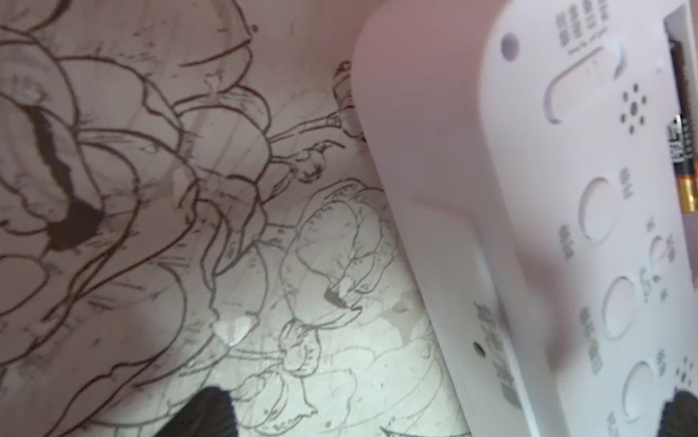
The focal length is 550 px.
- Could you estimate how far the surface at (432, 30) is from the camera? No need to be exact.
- approx. 9 cm
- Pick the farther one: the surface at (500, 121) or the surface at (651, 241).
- the surface at (651, 241)
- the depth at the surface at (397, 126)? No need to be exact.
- approx. 11 cm
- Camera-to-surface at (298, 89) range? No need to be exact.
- approx. 12 cm
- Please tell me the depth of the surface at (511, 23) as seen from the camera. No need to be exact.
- approx. 8 cm
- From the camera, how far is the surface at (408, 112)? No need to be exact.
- approx. 10 cm
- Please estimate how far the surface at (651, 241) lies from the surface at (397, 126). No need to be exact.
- approx. 6 cm
